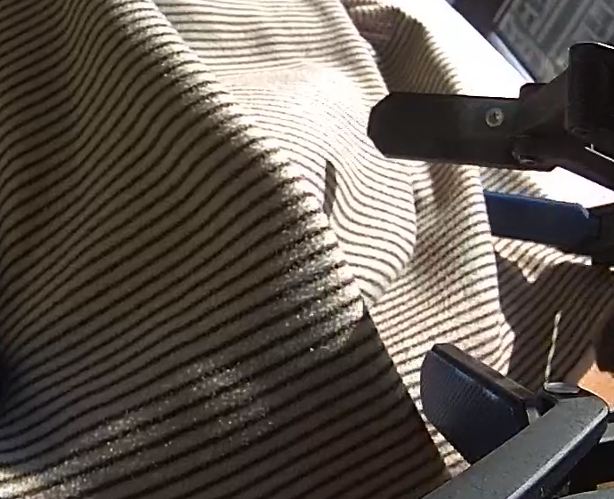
- the spot at <607, 4> range from camera: 1150 mm
- distance camera to the spot at <175, 496>: 127 mm
- lens-to-spot at <265, 458> distance: 129 mm
- estimated depth of the spot at <84, 423>: 133 mm
